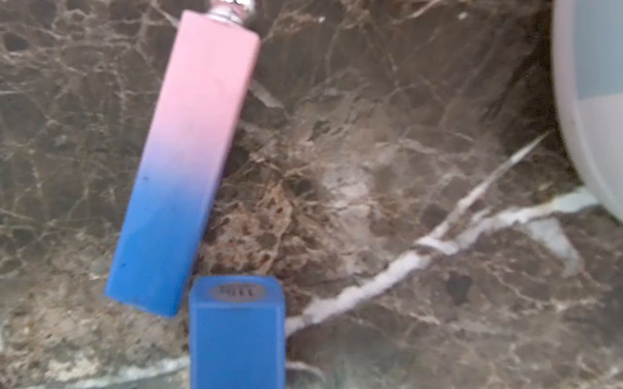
From where the picture was taken, point [519, 293] is about 0.132 metres away.
The camera is separated from point [221, 209] by 0.115 metres.
Between point [332, 271] and point [159, 159], the one more in the foreground is point [159, 159].
Relative to point [101, 13], point [522, 322] is further back by 0.027 metres.
